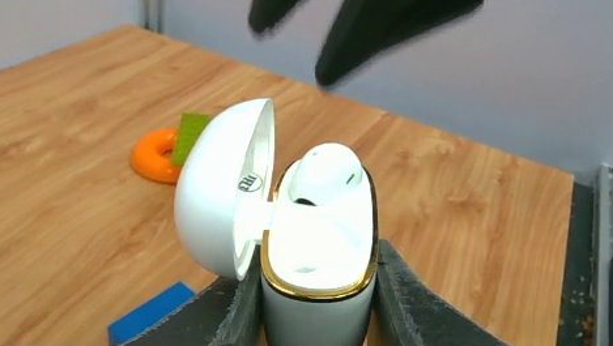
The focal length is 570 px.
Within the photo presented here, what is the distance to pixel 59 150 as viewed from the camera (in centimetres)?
60.0

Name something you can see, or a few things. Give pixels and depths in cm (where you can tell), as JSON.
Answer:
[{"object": "white charging case", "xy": [318, 261], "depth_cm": 10.6}, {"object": "green block", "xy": [187, 131]}, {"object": "orange ring", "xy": [154, 154]}]

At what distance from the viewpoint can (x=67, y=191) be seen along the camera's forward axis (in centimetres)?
54.7

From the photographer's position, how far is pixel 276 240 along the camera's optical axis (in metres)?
0.110

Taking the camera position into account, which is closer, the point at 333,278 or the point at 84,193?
the point at 333,278

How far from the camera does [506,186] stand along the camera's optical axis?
673mm

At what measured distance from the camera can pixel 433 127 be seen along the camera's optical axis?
828 millimetres

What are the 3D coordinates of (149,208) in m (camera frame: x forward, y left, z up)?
(0.544, 0.149, -0.034)

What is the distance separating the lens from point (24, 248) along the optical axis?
1.566ft

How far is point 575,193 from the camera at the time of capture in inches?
27.79

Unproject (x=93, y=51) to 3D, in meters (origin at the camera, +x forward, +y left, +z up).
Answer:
(0.811, 0.300, 0.172)

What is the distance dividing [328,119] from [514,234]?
282 mm

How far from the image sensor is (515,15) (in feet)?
2.339

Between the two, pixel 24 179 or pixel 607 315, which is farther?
pixel 24 179

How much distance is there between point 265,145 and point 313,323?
4.5 centimetres

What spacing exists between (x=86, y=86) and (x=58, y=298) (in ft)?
1.193

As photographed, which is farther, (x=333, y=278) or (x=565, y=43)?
(x=565, y=43)

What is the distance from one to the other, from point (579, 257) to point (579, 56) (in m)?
0.271
